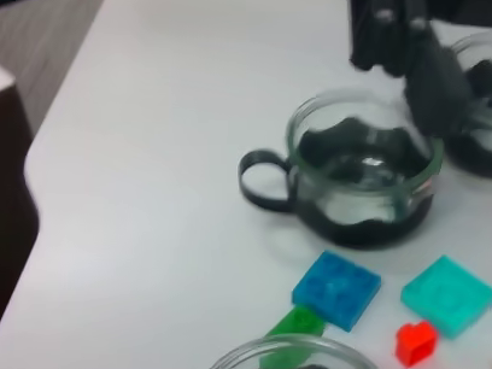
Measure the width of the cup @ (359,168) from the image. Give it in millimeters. 77 millimeters
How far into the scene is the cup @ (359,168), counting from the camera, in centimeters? 38.8 centimeters
